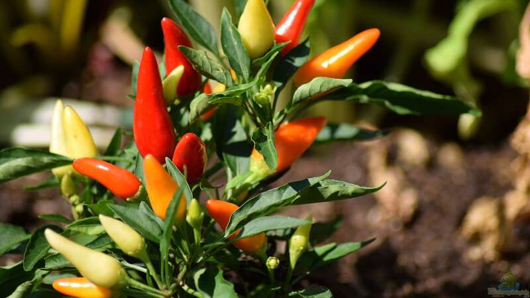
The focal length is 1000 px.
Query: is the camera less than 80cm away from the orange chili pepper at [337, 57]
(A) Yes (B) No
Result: (A)
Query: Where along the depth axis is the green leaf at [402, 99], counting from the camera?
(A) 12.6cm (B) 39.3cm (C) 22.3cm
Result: (B)
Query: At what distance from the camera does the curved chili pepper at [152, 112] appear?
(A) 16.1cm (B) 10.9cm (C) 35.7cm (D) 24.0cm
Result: (C)
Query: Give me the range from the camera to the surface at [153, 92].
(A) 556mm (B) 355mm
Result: (B)
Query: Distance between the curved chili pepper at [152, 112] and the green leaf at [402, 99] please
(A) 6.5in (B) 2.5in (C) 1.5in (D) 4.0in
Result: (D)
